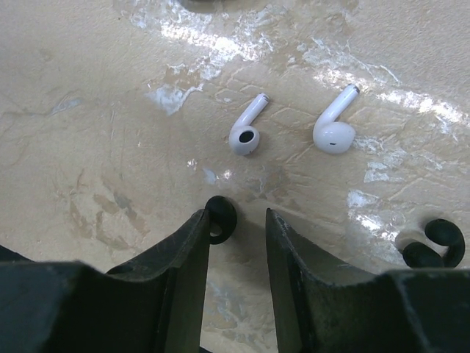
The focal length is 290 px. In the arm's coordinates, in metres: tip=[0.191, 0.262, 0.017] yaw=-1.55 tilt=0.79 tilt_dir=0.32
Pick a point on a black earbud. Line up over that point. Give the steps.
Black earbud: at (443, 232)
Going straight down, the gripper lands at: (242, 212)
Error right in the picture ~ 0.092 m
Error up in the picture ~ -0.001 m
Picture right, in the arm's axes = (cos(yaw), sin(yaw)) = (cos(-1.55), sin(-1.55)) = (0.021, -1.000)
Picture up, in the arm's axes = (-sin(yaw), cos(yaw)) = (1.000, 0.021)
Move = error right * picture right + error up * picture up = 0.092 * (0.021, -1.000) + (-0.001) * (1.000, 0.021) = (0.001, -0.092) m
Goal = tip + move = (0.191, 0.262) + (0.001, -0.092) = (0.192, 0.170) m
Distance to move = sqrt(0.001**2 + (-0.092)**2) = 0.092 m
Already lined up (within 0.02 m)? 0.092 >= 0.02, so no
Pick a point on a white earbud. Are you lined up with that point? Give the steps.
White earbud: at (333, 136)
Going straight down, the gripper lands at: (242, 212)
Error right in the picture ~ 0.045 m
Error up in the picture ~ 0.040 m
Picture right, in the arm's axes = (cos(yaw), sin(yaw)) = (cos(-1.55), sin(-1.55)) = (0.021, -1.000)
Picture up, in the arm's axes = (-sin(yaw), cos(yaw)) = (1.000, 0.021)
Move = error right * picture right + error up * picture up = 0.045 * (0.021, -1.000) + 0.040 * (1.000, 0.021) = (0.041, -0.044) m
Goal = tip + move = (0.191, 0.262) + (0.041, -0.044) = (0.232, 0.218) m
Distance to move = sqrt(0.041**2 + (-0.044)**2) = 0.060 m
Lined up (within 0.02 m)? 0.060 >= 0.02, so no
